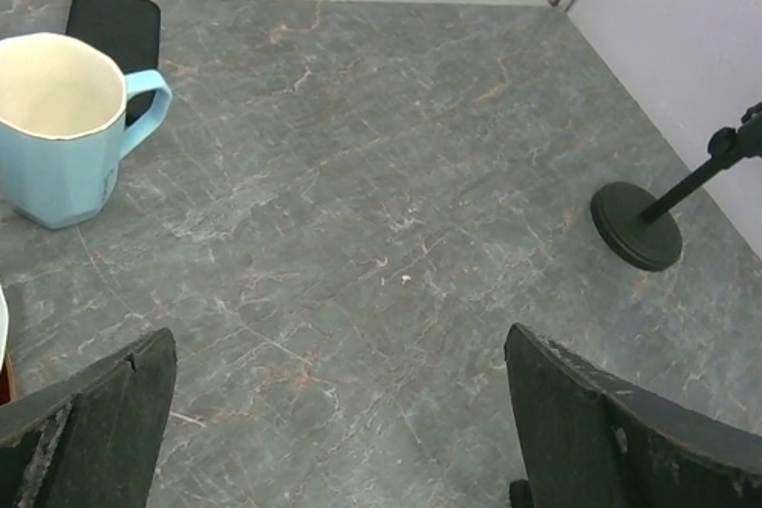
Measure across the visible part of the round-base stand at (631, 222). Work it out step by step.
Actual size ≈ 10.7 cm
Opposite edges: (603, 188), (668, 265)
Apparent size = √((668 − 603)² + (265 − 188)²) = 101 px
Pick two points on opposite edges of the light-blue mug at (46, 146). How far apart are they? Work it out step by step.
Actual size ≈ 11.7 cm
Opposite edges: (21, 211), (88, 44)
Apparent size = √((88 − 21)² + (211 − 44)²) = 180 px
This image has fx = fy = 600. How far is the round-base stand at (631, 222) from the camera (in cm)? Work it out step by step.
Distance = focal length × actual size ÷ apparent size = 600 × 10.7 ÷ 101 = 63.6 cm
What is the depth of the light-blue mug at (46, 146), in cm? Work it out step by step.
Distance = focal length × actual size ÷ apparent size = 600 × 11.7 ÷ 180 = 39.0 cm
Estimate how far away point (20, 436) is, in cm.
8.2
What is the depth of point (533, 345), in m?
0.13
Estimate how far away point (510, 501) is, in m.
0.44
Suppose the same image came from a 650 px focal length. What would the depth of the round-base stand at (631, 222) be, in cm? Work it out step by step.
Distance = focal length × actual size ÷ apparent size = 650 × 10.7 ÷ 101 = 68.9 cm
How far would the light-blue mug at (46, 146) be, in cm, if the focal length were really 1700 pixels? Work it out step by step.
Distance = focal length × actual size ÷ apparent size = 1700 × 11.7 ÷ 180 = 110.5 cm
